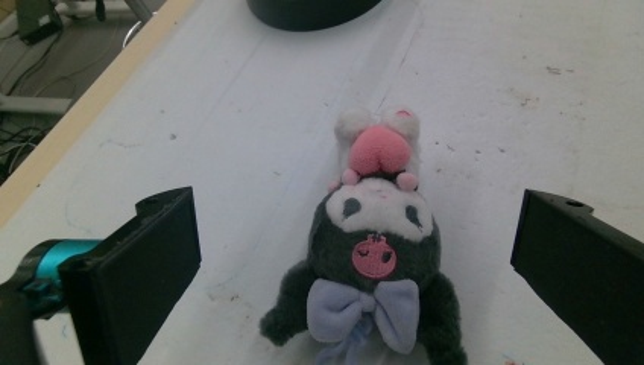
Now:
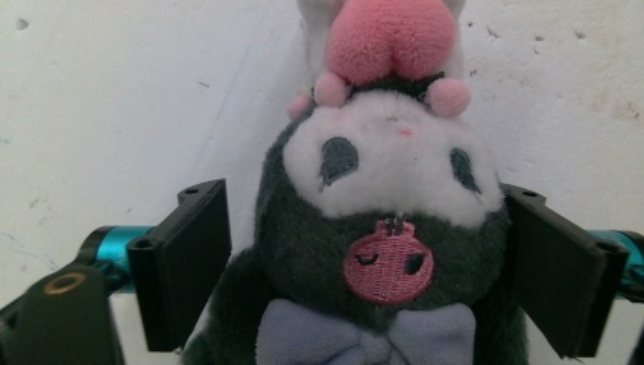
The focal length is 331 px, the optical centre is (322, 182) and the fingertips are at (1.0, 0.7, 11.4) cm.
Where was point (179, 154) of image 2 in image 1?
[259, 214]
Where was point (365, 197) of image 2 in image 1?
[362, 223]
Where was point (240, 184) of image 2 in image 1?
[295, 233]
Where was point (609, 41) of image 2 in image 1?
[519, 154]
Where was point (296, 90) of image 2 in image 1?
[332, 178]
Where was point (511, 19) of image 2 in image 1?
[461, 140]
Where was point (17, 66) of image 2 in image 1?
[166, 160]
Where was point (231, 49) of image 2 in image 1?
[294, 154]
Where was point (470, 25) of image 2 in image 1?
[436, 143]
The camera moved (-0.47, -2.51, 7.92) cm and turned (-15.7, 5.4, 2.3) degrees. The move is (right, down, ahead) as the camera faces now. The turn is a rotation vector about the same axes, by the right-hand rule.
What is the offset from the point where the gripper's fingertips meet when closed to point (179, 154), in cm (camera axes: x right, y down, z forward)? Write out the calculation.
Same point in image 1: (259, 214)
Lens distortion: small
With the camera's turn undone = (259, 214) rotated by (15.7, -5.4, -2.3) degrees = (225, 125)
Disparity in x = 225 - 179 = 46 px
Pixels from centre = 225 - 322 = -97 px
Depth = (focal length * move right - pixels from centre * move ahead) / disparity = (331 * (-0.47) - (-97) * 7.92) / 46 = (-155.57 - (-768.24)) / 46 = 612.67 / 46 = 13.3 cm
Right of the camera = (x - centre x) * depth / focal length = (179 - 322) * 13.3 / 331 = -5.7 cm
Down from the camera = (y - centre y) * depth / focal length = (154 - 182) * 13.3 / 331 = -1.1 cm
From the fingertips = (right, down, depth) - fingertips = (-5.7, -1.1, 13.3) - (1.0, 0.7, 11.4) = (-6.7, -1.8, 1.9) cm
Between the fingers? no
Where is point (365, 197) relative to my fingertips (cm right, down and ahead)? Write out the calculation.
Same point in image 1: (362, 223)
Lens distortion: small
With the camera's turn undone = (362, 223) rotated by (15.7, -5.4, -2.3) degrees = (330, 131)
Disparity in y = 131 - 197 = -66 px
Pixels from centre = 131 - 182 = -51 px
Depth = (focal length * move down - pixels from centre * move ahead) / disparity = (331 * (-2.51) - (-51) * 7.92) / (-66) = (-830.81 - (-403.92)) / (-66) = -426.89 / (-66) = 6.5 cm
Right of the camera = (x - centre x) * depth / focal length = (365 - 322) * 6.5 / 331 = 0.8 cm
Down from the camera = (y - centre y) * depth / focal length = (197 - 182) * 6.5 / 331 = 0.3 cm
From the fingertips = (right, down, depth) - fingertips = (0.8, 0.3, 6.5) - (1.0, 0.7, 11.4) = (-0.2, -0.4, -4.9) cm
Between the fingers? no
